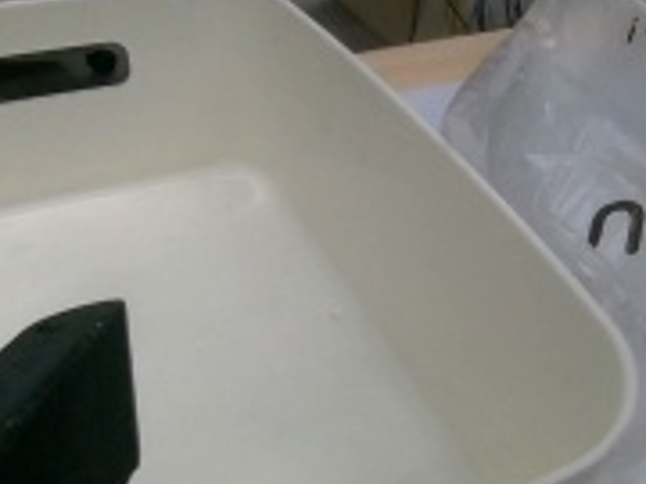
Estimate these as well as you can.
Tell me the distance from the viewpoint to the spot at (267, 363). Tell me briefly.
Depth: 11.6 in.
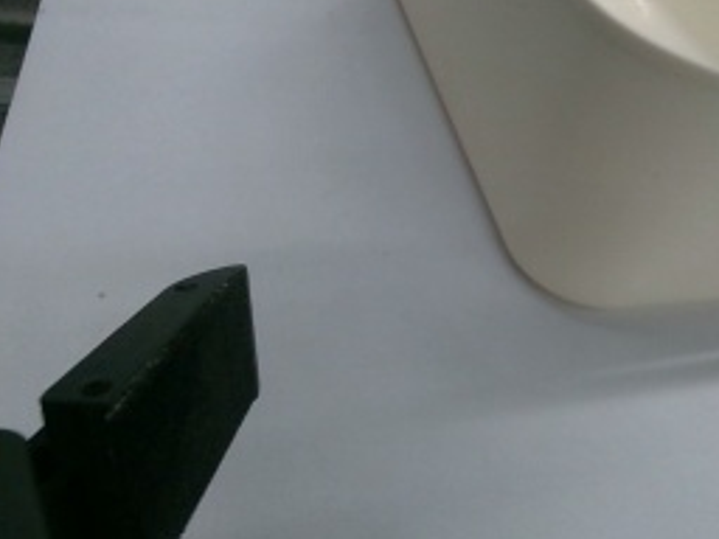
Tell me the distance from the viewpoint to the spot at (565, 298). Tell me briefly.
Depth: 7.7 in.
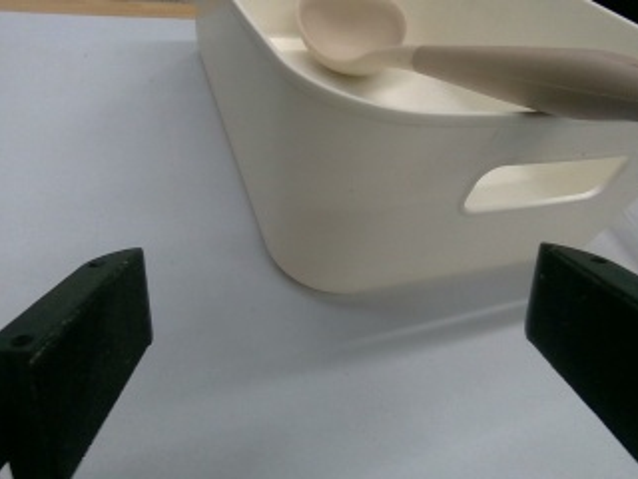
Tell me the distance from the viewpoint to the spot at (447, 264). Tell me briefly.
Depth: 7.5 in.
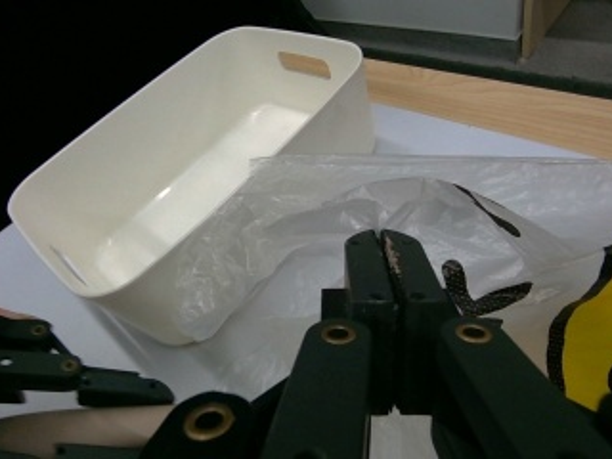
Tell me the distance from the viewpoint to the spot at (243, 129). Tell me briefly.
Depth: 18.8 in.
